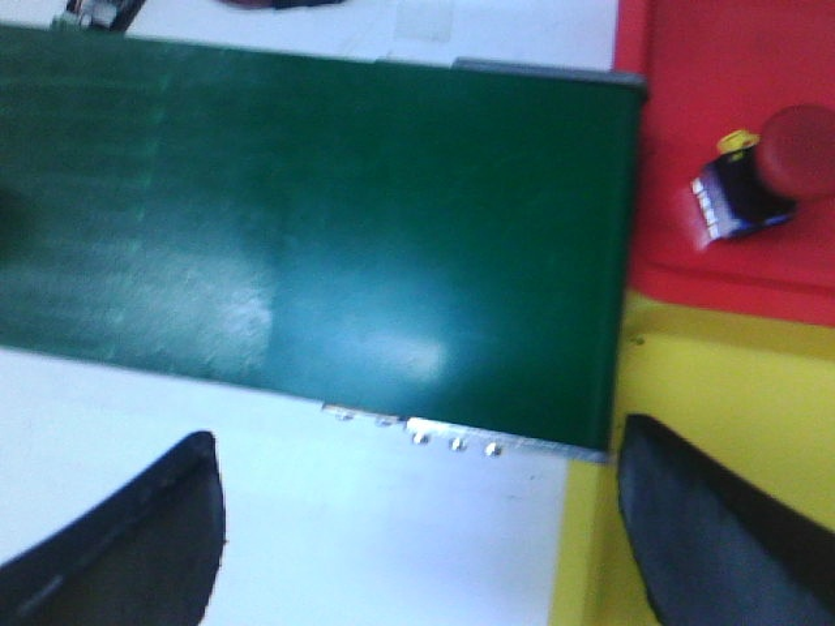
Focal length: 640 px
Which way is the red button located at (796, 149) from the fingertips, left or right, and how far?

13.8 cm right

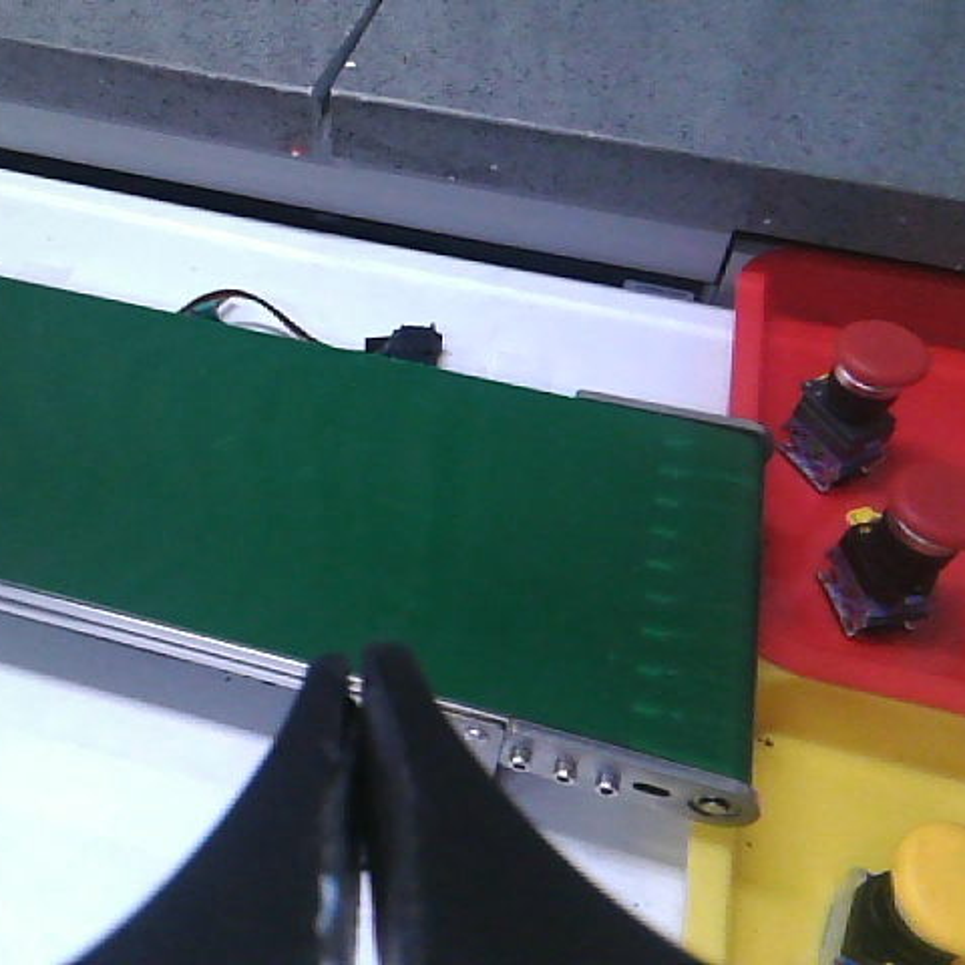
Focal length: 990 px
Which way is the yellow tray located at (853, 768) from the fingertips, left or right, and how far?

18.7 cm right

